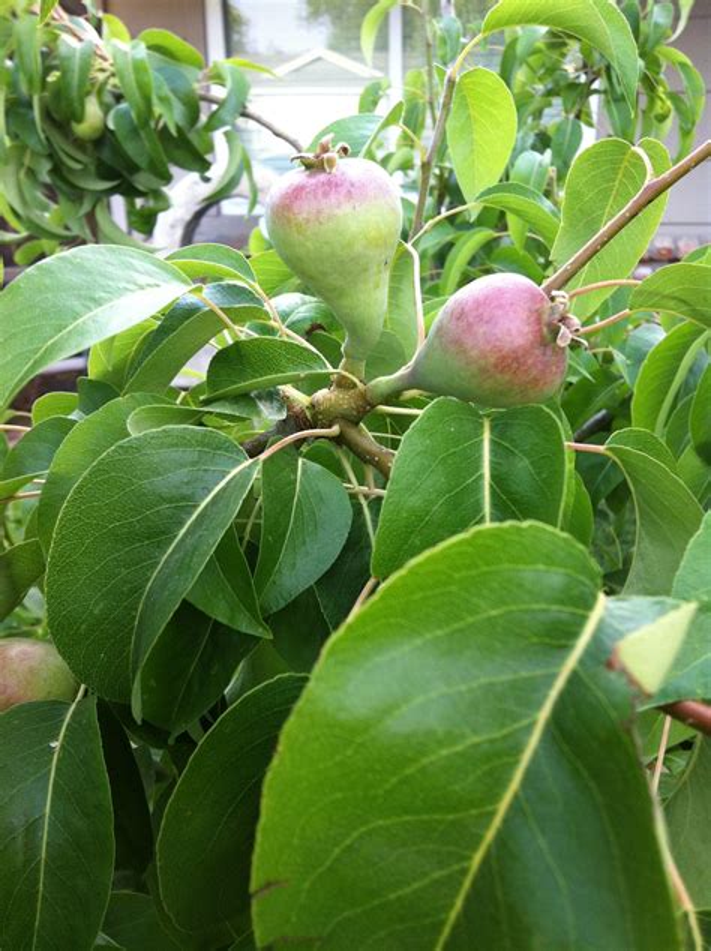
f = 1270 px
50 millimetres wide hole, the pear seen at column 341, row 240 pass or not Answer: yes
Please tell me how long the fruit calyx seen at column 323, row 155 is. (in mm) Answer: 14 millimetres
What depth would a depth sensor at the camera report for the pear seen at column 341, row 240 (mm)? Answer: 297 millimetres
What is the true length of the pear seen at column 341, row 240, not its size in pixels (mm)? Answer: 54 millimetres
